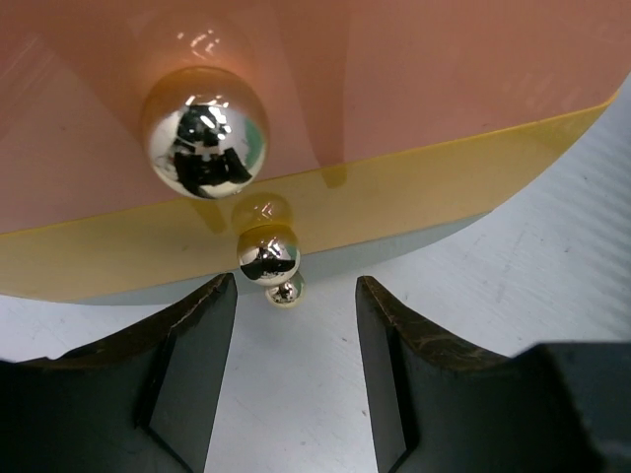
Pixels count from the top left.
Compute the depth of the surface at (386, 133) in camera coordinates. Measure in mm. Format: JSON
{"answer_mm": 100}
For the surface at (80, 55) and the surface at (256, 275), which is farther from the camera? Format: JSON
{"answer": "surface at (256, 275)"}
What's the 3D distance the surface at (534, 63) to the surface at (386, 133)? Measure in mm. Format: JSON
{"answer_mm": 37}
Looking at this photo, would you say the surface at (534, 63) is nearer to the camera than the surface at (253, 243)? Format: JSON
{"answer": true}
Find the distance between the surface at (353, 23) and the camera. Measure in mm. Format: JSON
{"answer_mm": 73}
the camera and the surface at (274, 344) less than 400 mm apart? Format: JSON
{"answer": true}
how far the surface at (80, 55) from the surface at (274, 344)
Measure in mm. Format: JSON
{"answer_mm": 220}
